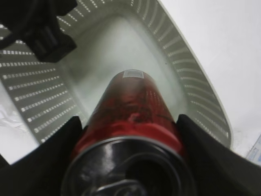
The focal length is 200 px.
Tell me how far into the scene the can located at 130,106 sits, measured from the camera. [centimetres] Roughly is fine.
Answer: 10
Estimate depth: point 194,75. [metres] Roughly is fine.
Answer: 0.26
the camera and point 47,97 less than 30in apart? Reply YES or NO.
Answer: YES
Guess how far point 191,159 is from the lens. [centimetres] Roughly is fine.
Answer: 9
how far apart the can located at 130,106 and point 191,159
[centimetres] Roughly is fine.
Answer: 4
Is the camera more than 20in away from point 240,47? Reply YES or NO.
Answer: NO
